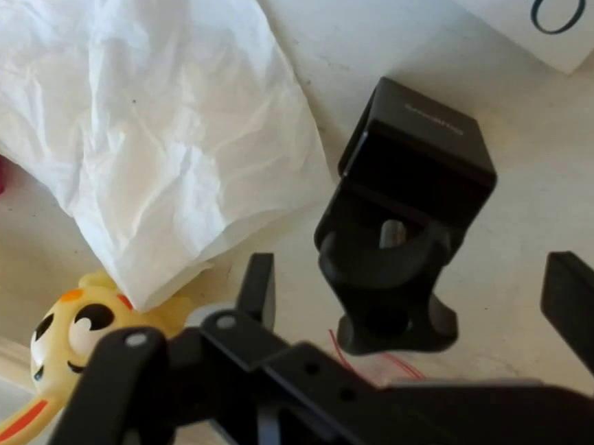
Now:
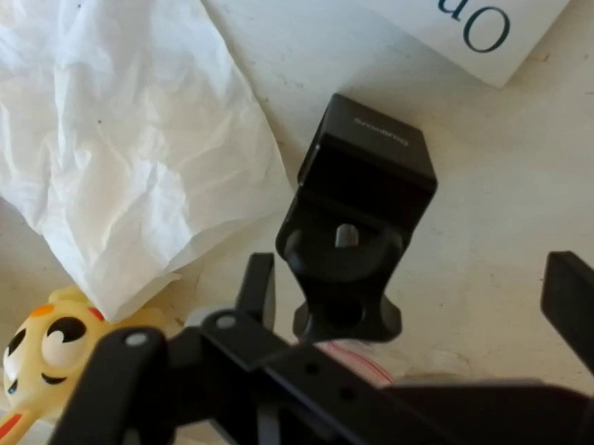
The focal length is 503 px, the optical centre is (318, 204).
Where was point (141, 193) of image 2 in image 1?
[174, 178]
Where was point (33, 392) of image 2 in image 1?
[59, 380]
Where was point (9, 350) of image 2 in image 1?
[37, 335]
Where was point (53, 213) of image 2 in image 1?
[84, 195]
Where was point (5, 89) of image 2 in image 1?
[39, 65]
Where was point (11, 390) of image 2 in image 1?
[37, 376]
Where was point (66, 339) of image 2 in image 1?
[93, 327]
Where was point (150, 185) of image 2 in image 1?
[183, 170]
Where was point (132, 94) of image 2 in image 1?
[168, 74]
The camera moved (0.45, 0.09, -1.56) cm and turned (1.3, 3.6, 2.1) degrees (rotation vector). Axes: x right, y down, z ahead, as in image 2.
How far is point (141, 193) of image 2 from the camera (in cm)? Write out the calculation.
Same point in image 1: (174, 178)
Lens distortion: small
Without the rotation = (174, 178) rotated by (-1.3, -3.6, -2.1) degrees = (139, 195)
Disparity in x = 139 - 141 = -2 px, too small to triangulate
Estimated depth ≈ 22.1 cm
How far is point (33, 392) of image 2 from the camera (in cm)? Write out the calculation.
Same point in image 1: (59, 380)
Lens distortion: small
Without the rotation = (59, 380) rotated by (-1.3, -3.6, -2.1) degrees = (22, 410)
Disparity in y = 410 - 392 = 18 px
Pixels from centre = 410 - 204 = 206 px
Depth = (focal length · move down - pixels from centre · move ahead) / disparity = (503 · 0.09 - 206 · (-1.56)) / 18 = (45.27 - (-321.36)) / 18 = 366.63 / 18 = 20.4 cm
